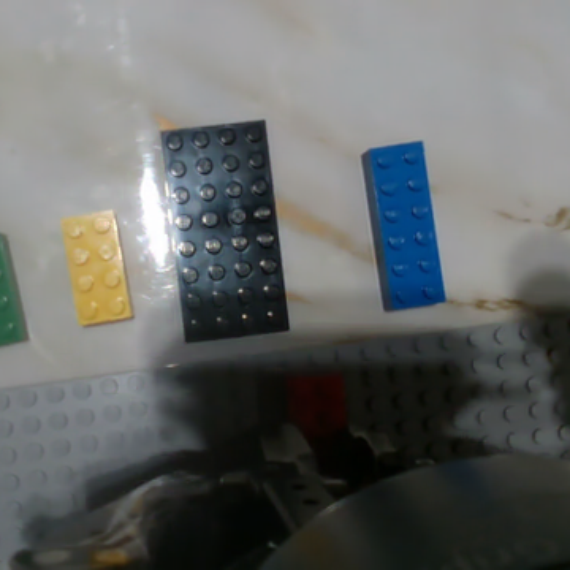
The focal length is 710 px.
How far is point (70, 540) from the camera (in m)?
0.21
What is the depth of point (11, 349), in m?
0.21
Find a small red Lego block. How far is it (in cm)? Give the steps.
Position in the image: (319, 414)
Opposite edges: (314, 375), (319, 437)
Size in pixels = √((319 - 314)² + (437 - 375)²) = 62 px
Real size ≈ 1.9 cm
Distance from the camera = focal length × real size / size in pixels = 710 × 1.9 / 62 = 21.8 cm
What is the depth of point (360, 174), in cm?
22.0
